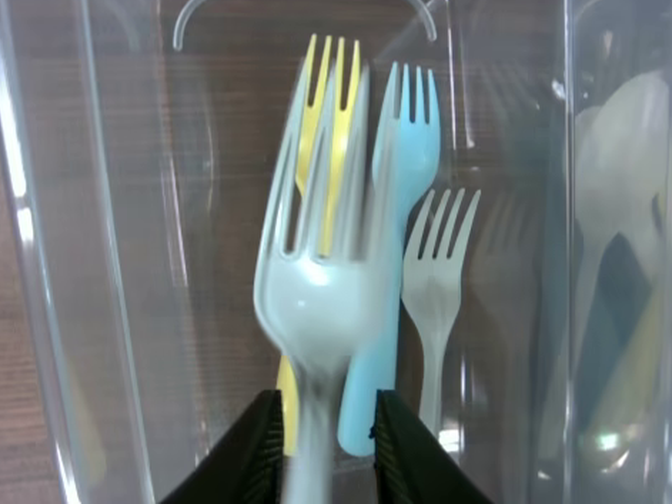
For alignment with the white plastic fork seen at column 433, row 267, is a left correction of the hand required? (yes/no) No
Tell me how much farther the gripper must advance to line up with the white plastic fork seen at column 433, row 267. 10.1 centimeters
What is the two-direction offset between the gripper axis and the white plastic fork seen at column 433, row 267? 4.2 centimeters to the right and 2.1 centimeters down
